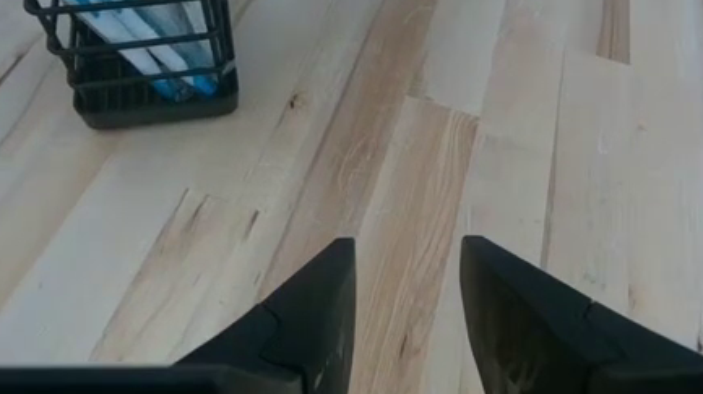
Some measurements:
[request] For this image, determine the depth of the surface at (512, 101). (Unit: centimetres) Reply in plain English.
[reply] From the lens, the surface at (512, 101) is about 30.5 centimetres away.
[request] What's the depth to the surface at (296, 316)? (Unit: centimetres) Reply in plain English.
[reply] The surface at (296, 316) has a depth from the camera of 7.1 centimetres.
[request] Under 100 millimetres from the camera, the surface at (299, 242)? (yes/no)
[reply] no
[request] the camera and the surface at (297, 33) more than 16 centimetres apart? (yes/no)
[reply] yes
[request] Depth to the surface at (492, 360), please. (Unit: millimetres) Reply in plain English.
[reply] From the viewpoint of this photo, the surface at (492, 360) is 88 millimetres away.
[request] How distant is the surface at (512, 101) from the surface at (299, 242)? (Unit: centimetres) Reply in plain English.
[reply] The surface at (299, 242) and the surface at (512, 101) sit about 15.2 centimetres from each other.
